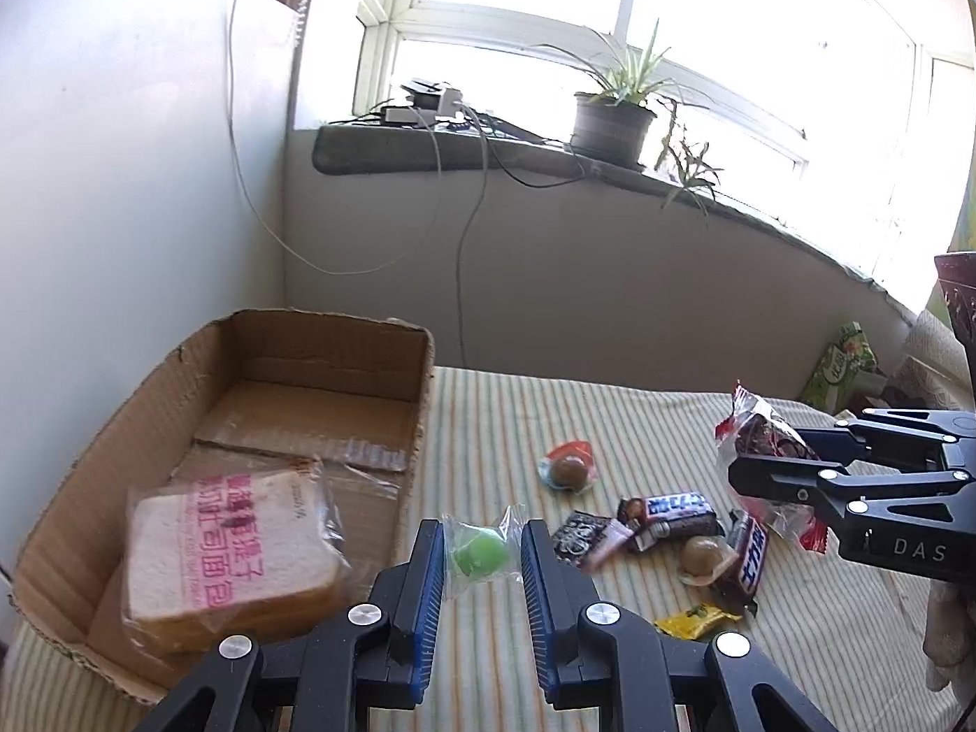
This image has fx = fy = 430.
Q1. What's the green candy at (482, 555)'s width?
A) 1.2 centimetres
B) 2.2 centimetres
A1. A

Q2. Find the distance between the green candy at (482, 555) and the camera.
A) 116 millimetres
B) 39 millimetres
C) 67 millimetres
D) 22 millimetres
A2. A

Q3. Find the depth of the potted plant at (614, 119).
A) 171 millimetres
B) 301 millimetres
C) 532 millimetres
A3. C

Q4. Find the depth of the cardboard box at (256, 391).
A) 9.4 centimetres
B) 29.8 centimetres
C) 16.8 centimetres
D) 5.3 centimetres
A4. B

